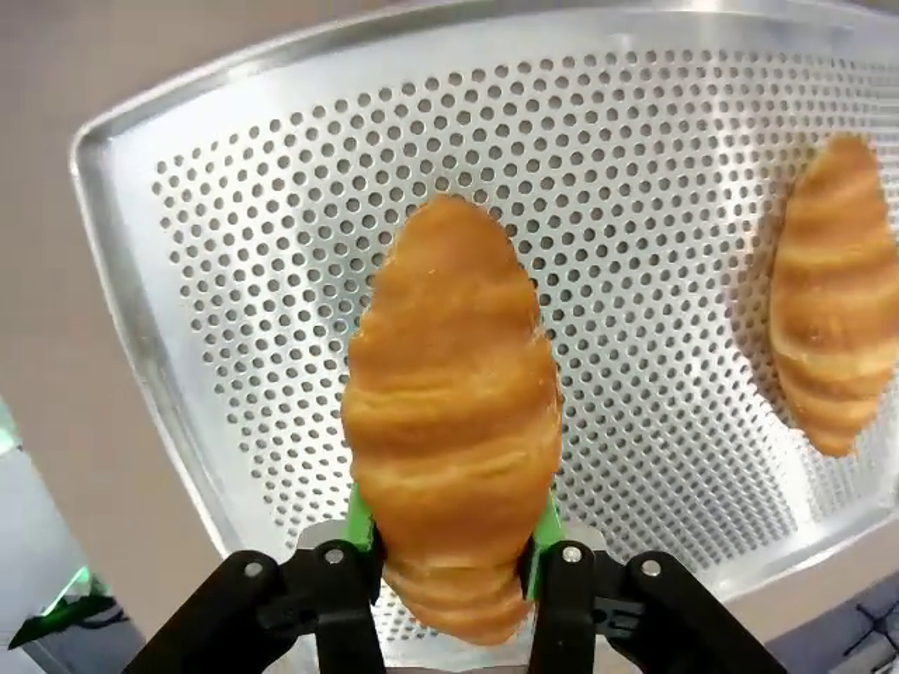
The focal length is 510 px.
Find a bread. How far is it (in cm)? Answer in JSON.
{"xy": [454, 414], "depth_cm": 10.5}
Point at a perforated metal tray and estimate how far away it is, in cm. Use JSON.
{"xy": [635, 141], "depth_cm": 16.7}
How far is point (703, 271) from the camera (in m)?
0.186
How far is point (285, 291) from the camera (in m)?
0.181
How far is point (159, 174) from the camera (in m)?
0.163
